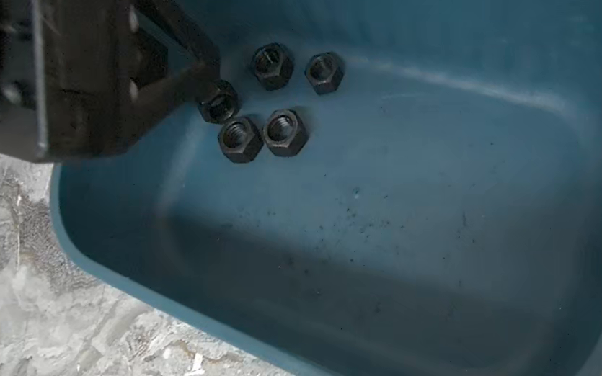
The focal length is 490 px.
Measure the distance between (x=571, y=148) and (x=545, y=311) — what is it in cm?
7.0

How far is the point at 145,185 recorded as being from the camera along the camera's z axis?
0.265m

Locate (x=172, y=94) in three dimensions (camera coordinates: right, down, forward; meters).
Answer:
(-0.045, -0.030, 0.191)

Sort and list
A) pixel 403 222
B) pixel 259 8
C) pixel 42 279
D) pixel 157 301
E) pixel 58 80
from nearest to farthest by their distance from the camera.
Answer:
pixel 58 80 → pixel 157 301 → pixel 403 222 → pixel 259 8 → pixel 42 279

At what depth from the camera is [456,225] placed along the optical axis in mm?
215

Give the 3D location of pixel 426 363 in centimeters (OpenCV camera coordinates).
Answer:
(5.3, 6.9, 19.3)

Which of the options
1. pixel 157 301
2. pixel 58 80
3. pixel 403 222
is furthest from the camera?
pixel 403 222

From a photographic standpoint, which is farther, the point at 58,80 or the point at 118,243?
the point at 118,243

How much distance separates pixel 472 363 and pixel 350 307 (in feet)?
0.197

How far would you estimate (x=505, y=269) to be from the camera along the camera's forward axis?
0.199m

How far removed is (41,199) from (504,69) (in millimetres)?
294

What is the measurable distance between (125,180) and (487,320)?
18.3cm

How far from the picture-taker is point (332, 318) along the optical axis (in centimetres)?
21.8

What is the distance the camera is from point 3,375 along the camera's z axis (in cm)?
30.3

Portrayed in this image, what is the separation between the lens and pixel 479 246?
207 millimetres

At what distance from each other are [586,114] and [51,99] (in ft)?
0.653

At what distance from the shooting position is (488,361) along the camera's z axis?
184 mm

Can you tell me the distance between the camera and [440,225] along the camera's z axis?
21.7 centimetres

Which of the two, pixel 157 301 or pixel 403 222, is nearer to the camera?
pixel 157 301

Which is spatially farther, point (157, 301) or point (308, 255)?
point (308, 255)

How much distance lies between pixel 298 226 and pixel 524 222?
108 mm

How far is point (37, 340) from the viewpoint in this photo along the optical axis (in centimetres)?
30.3

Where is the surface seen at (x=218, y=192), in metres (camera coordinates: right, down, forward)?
(-0.043, 0.004, 0.271)
